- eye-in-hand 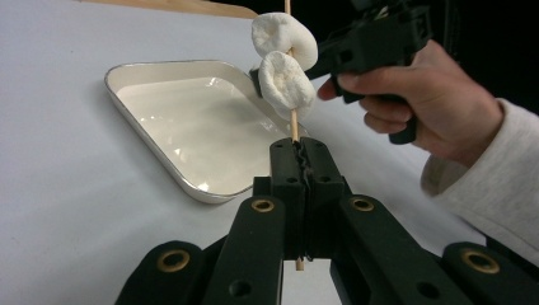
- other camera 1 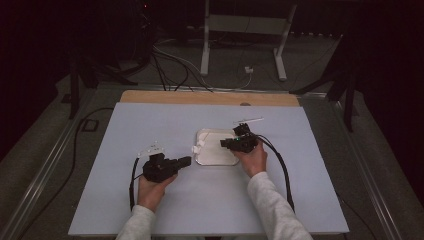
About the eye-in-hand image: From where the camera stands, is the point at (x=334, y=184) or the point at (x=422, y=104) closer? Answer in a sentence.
In the depth comparison of the point at (x=334, y=184) and the point at (x=422, y=104), the closer one is the point at (x=334, y=184).
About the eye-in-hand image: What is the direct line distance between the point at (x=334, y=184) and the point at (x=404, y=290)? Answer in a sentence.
The point at (x=334, y=184) and the point at (x=404, y=290) sit about 36 millimetres from each other.
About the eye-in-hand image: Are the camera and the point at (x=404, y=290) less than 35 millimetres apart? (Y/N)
N.
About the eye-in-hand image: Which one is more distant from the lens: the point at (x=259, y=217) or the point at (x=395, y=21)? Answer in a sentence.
Given the point at (x=259, y=217) and the point at (x=395, y=21), the farther one from the lens is the point at (x=395, y=21).
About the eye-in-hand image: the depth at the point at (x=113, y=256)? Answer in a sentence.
The estimated depth of the point at (x=113, y=256) from the camera is 146 millimetres.
